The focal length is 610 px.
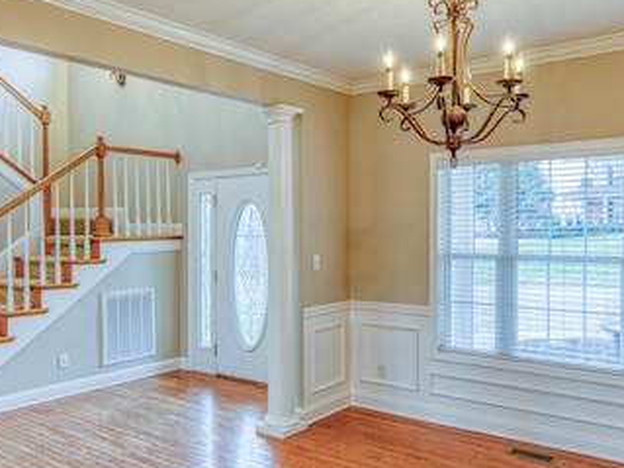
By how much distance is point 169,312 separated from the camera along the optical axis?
6.37m

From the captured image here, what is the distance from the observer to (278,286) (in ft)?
14.6

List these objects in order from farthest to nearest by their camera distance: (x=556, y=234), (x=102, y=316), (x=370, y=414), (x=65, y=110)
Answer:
(x=65, y=110) > (x=102, y=316) > (x=370, y=414) > (x=556, y=234)

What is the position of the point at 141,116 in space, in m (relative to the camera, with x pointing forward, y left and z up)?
(6.88, 1.89, 1.30)

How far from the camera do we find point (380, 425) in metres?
4.52

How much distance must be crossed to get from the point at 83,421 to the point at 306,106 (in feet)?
9.70

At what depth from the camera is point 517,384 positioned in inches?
165

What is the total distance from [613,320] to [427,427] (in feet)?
5.06

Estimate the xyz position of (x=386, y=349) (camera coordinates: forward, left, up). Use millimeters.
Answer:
(4851, -602, -934)

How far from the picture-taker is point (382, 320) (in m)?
4.87

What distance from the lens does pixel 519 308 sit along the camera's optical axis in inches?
165

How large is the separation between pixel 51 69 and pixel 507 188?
5881 millimetres

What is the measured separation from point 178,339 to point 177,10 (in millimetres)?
3932

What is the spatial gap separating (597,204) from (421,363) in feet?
5.69

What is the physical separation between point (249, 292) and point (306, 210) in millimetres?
1587

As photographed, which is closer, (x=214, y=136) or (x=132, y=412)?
(x=132, y=412)

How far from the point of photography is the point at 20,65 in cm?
716

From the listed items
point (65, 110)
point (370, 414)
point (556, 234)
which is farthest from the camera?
point (65, 110)

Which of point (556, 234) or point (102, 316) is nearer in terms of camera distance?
point (556, 234)

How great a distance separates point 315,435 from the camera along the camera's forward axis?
4.33 metres

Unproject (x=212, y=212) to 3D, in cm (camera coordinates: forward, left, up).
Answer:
(618, 100, 21)

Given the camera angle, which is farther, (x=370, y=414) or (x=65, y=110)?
(x=65, y=110)

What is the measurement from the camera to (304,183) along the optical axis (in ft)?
15.0
